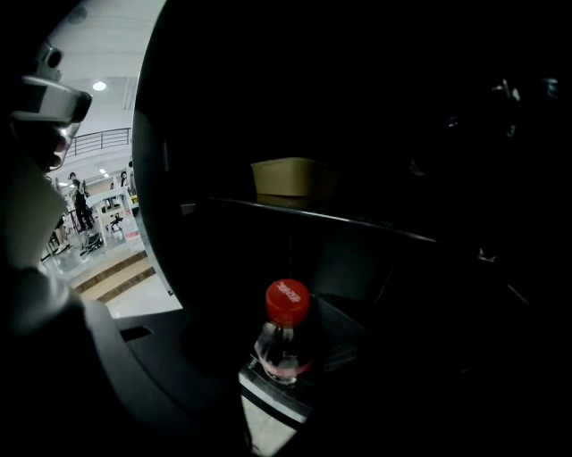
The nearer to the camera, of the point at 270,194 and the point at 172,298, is the point at 270,194.
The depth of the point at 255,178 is 8 inches.
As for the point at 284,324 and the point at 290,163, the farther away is the point at 290,163.
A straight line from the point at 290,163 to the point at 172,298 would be 59 inches long.
